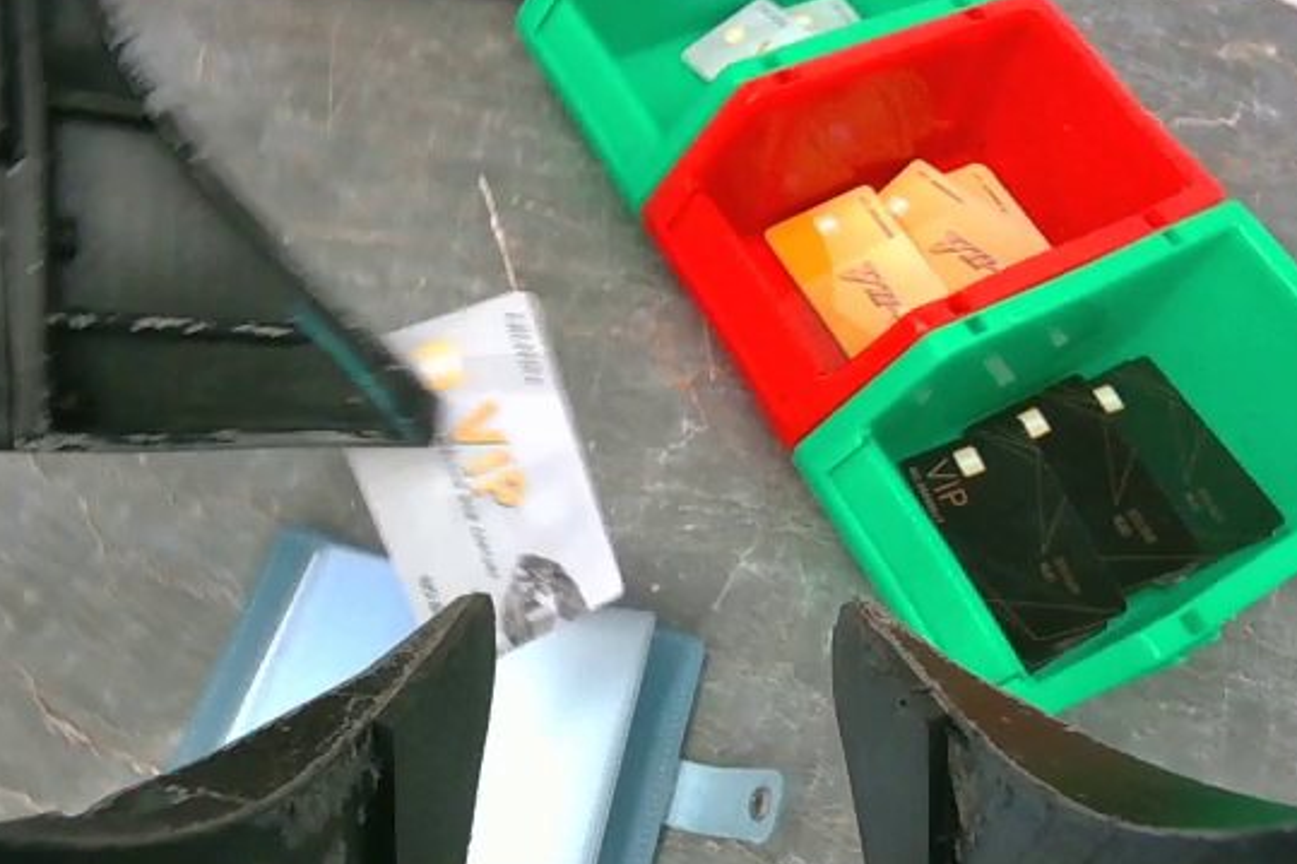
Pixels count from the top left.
Say the red plastic bin located at column 997, row 85 is blown leftward. Does it drift toward the edge or the middle of the image?
The middle.
Taking min over x of the image's centre point and the thin card located at column 985, row 487, which would be picked, the centre or the object?
The centre.
